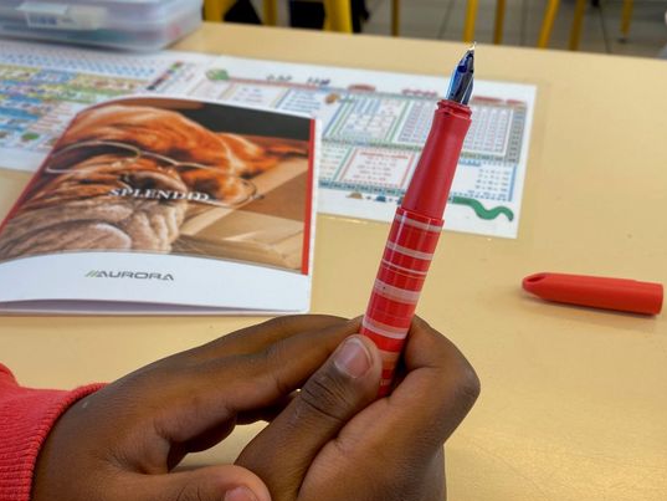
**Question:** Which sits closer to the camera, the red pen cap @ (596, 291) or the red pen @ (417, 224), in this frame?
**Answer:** the red pen

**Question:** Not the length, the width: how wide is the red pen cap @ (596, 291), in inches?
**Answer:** roughly 0.5 inches

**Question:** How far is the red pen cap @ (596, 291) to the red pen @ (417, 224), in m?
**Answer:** roughly 0.145 metres

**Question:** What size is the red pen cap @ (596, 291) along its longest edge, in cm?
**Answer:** roughly 6.0 centimetres

